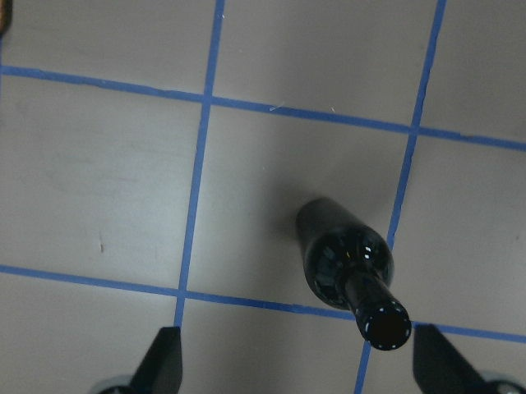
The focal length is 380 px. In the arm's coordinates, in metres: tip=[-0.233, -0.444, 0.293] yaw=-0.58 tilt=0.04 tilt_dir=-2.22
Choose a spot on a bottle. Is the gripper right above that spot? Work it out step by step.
Bottle: at (348, 258)
Spot straight below the gripper: (276, 209)
Offset right in the image ≈ 0.050 m
Offset up in the image ≈ -0.008 m
Image right, in the arm's axes = (cos(yaw), sin(yaw)) = (cos(-0.58), sin(-0.58)) = (0.836, -0.548)
Image up, in the arm's axes = (-sin(yaw), cos(yaw)) = (0.548, 0.836)
Move = offset right × image right + offset up × image up = 0.050 × (0.836, -0.548) + (-0.008) × (0.548, 0.836) = (0.037, -0.034) m
New position = tip + move = (-0.233, -0.444) + (0.037, -0.034) = (-0.196, -0.478) m
Length of the move = √(0.037² + (-0.034)²) = 0.050 m
Lined up (within 0.02 m)? 0.050 ≥ 0.02, so no
